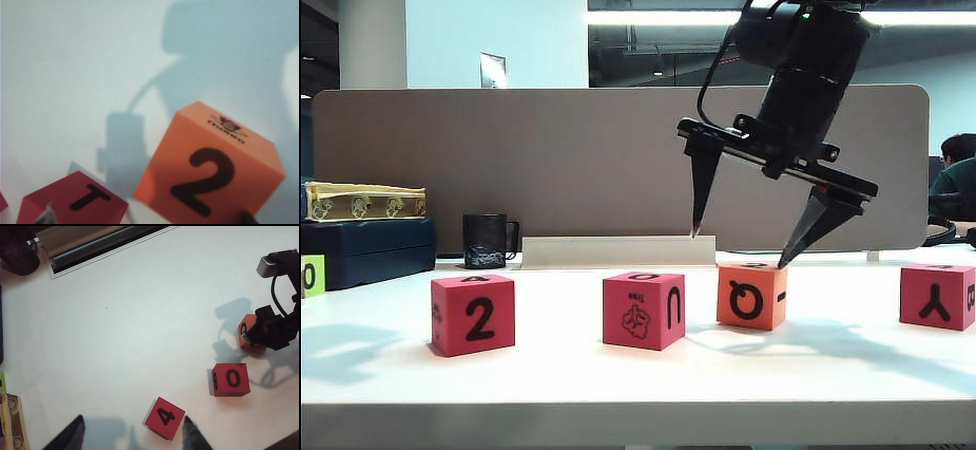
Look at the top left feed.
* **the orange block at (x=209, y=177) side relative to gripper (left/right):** right
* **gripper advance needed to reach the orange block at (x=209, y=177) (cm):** 2
